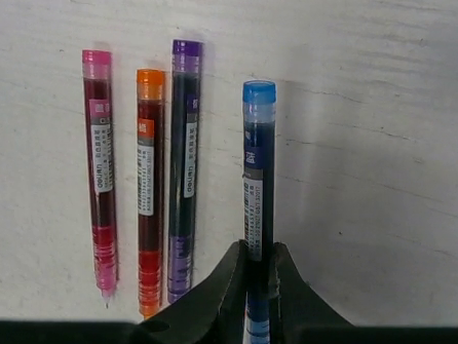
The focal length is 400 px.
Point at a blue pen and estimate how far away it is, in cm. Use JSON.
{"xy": [260, 93], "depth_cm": 11.4}
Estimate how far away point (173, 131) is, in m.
0.15
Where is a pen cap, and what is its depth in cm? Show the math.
Pixel: (150, 80)
Edges: (150, 69), (150, 100)
Apparent size = 100 - 69 = 31 px
Actual size ≈ 1.1 cm
Depth = focal length × actual size / apparent size = 400 × 1.1 / 31 = 14.2 cm
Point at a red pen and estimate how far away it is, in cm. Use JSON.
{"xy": [96, 60], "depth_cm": 15.8}
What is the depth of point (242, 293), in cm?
13.2
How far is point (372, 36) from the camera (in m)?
0.12
